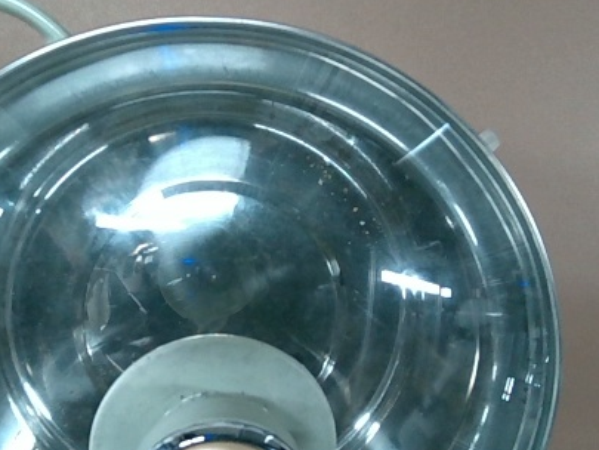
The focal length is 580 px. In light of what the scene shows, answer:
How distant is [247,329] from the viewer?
9.45 inches

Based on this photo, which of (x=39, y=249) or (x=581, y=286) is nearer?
(x=39, y=249)

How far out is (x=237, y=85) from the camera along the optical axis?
18.3cm

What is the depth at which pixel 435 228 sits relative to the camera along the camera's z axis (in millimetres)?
207

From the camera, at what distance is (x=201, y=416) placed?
13.5 cm

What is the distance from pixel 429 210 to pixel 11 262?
0.498ft

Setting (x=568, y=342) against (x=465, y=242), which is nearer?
(x=465, y=242)

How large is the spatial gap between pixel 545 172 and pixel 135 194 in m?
0.243

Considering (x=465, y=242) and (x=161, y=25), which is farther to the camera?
(x=465, y=242)

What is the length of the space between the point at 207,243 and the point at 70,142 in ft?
0.218

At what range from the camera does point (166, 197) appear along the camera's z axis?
0.216m

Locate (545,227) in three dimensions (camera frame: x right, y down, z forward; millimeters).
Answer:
(144, 2, 351)

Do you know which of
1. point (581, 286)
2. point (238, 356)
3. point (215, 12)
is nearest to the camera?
point (238, 356)

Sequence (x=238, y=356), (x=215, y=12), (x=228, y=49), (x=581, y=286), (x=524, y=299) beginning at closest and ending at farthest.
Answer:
(x=238, y=356), (x=228, y=49), (x=524, y=299), (x=215, y=12), (x=581, y=286)

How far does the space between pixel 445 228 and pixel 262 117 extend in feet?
0.243

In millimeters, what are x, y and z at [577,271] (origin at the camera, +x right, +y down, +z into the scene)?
(167, 29, 358)

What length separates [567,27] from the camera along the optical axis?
33.7 centimetres

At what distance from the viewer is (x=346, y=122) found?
0.643 ft

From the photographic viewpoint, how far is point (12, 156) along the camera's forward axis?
17.8 centimetres

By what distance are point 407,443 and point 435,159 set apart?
0.110 meters

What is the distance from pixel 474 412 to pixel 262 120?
131mm

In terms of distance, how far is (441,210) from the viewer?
7.98 inches

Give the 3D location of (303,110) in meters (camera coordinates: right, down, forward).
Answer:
(0.001, -0.038, 0.195)
